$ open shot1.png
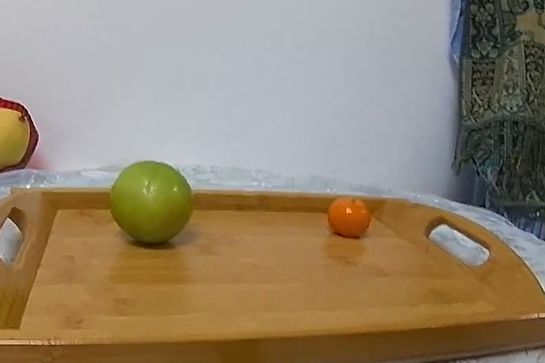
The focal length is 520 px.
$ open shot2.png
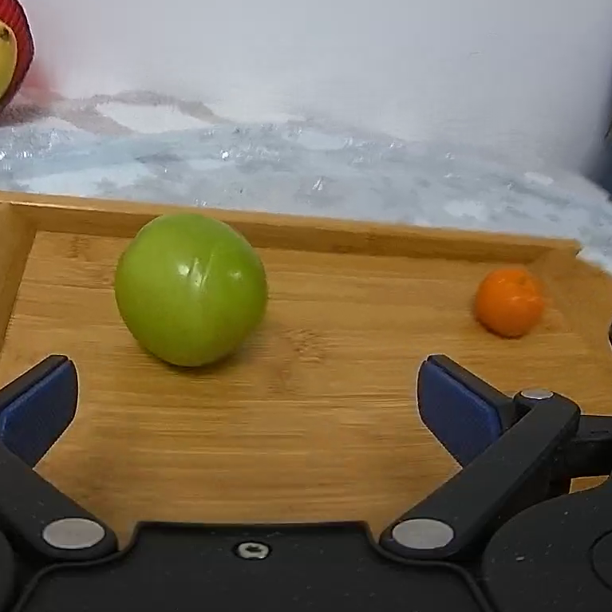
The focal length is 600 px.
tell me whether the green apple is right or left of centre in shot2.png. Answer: Left.
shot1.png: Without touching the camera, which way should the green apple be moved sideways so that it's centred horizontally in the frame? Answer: Right.
